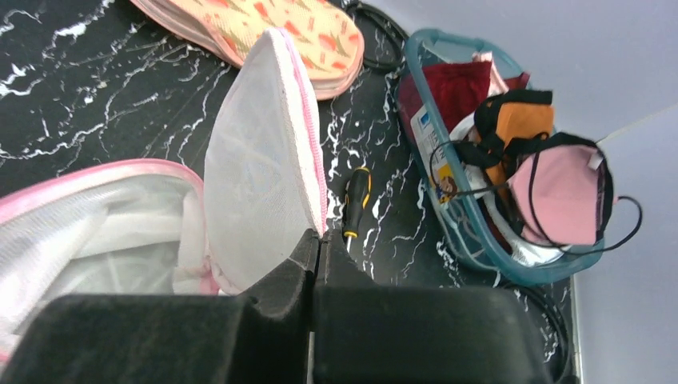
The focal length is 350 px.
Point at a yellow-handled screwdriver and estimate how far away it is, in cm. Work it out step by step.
Location: (359, 186)
Edges: (353, 237), (360, 167)
Span in the image = √((360 - 353)² + (237 - 167)²) = 70 px
True span ≈ 8.4 cm
Depth = focal length × true span / span in the image = 350 × 8.4 / 70 = 42.0 cm
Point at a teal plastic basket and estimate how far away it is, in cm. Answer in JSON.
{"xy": [434, 47], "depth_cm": 50.5}
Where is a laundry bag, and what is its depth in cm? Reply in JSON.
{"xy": [121, 228], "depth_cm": 27.2}
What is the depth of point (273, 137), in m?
0.168
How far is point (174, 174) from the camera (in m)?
0.292
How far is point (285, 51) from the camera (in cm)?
15.6
